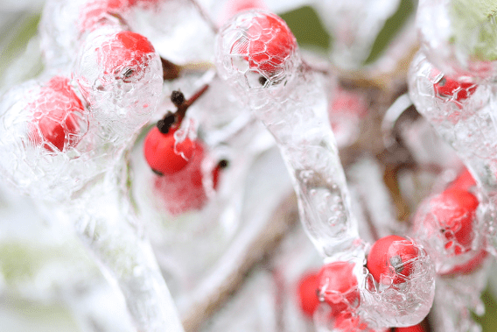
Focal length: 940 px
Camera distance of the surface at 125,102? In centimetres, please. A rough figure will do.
roughly 10 centimeters
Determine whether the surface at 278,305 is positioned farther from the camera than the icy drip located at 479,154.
yes
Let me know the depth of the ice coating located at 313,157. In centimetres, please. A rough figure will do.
roughly 10 centimeters
